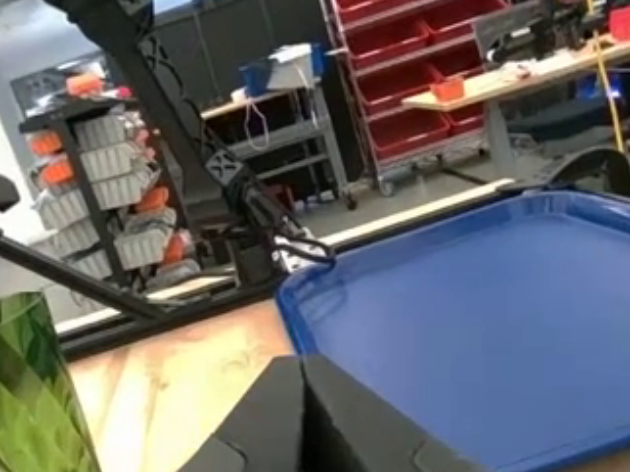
Counting only the direction the gripper points, the tray at pixel (540, 324) is ahead of the jaw tips by 349 millimeters.
To bring the tool in line with the tray at pixel (540, 324), nudge it right.
